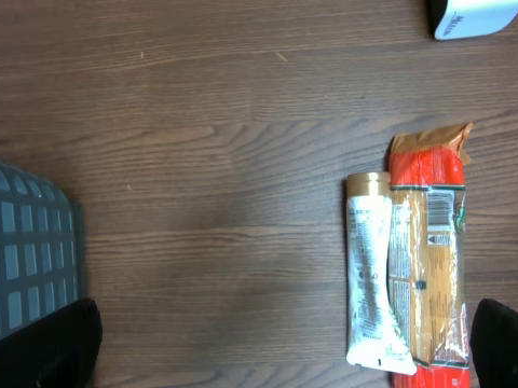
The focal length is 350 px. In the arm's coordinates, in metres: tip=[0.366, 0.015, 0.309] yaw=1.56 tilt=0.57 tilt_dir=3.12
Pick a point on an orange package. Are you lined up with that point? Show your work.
Orange package: pixel (428, 157)
Spot straight below the gripper: (277, 254)
Offset right in the image ≈ 0.159 m
Offset up in the image ≈ 0.106 m
Image right, in the arm's axes = (cos(yaw), sin(yaw)) = (cos(1.56), sin(1.56)) = (0.011, 1.000)
Image up, in the arm's axes = (-sin(yaw), cos(yaw)) = (-1.000, 0.011)
Move = offset right × image right + offset up × image up = 0.159 × (0.011, 1.000) + 0.106 × (-1.000, 0.011) = (-0.104, 0.160) m
New position = tip + move = (0.366, 0.015) + (-0.104, 0.160) = (0.262, 0.175) m
Length of the move = √((-0.104)² + 0.160²) = 0.191 m
Lined up (within 0.02 m)? 0.191 ≥ 0.02, so no
